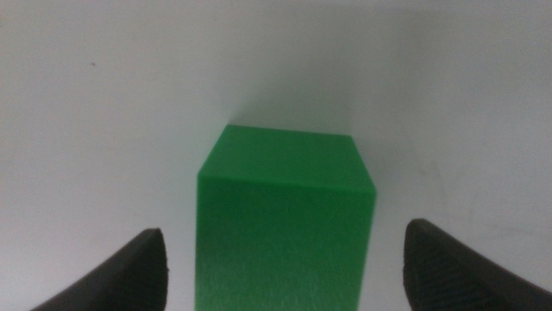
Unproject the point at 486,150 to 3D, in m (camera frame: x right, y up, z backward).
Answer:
(0.081, 0.003, -0.154)

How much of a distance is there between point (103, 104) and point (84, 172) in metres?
0.03

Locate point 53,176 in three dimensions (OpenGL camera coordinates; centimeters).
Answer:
(-9.5, -0.8, -16.4)

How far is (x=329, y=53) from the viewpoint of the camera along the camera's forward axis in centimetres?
14.5

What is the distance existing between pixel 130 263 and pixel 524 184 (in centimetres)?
14.9

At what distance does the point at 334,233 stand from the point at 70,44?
119 mm

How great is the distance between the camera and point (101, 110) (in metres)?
0.15

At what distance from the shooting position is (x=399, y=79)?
147mm

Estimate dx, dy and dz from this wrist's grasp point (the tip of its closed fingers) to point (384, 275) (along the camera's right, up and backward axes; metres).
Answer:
(0.042, -0.023, -0.054)

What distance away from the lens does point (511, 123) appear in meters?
0.15

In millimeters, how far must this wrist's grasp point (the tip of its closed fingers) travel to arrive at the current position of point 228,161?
34

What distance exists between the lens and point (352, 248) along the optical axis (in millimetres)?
117

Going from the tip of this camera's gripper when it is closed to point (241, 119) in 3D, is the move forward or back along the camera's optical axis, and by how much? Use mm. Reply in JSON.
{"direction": "forward", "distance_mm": 35}

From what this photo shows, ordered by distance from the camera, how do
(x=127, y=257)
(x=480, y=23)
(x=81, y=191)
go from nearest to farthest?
(x=127, y=257)
(x=480, y=23)
(x=81, y=191)

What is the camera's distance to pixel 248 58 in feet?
0.48

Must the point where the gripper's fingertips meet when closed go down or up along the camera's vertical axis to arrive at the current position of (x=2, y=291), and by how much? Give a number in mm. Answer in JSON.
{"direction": "down", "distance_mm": 34}

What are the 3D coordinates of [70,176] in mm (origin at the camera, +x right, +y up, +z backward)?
(-88, -8, -164)

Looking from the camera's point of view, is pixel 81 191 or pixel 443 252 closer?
pixel 443 252

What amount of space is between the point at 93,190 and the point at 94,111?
0.03 m

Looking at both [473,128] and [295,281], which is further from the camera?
[473,128]

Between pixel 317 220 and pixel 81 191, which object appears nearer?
pixel 317 220

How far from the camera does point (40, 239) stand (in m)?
0.17

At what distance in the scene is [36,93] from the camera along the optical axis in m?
0.15

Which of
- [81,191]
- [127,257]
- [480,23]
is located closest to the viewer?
[127,257]

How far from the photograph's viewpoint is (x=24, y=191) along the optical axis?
0.546 feet

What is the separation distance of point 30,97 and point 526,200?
0.664ft

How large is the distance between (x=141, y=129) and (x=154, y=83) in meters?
0.02
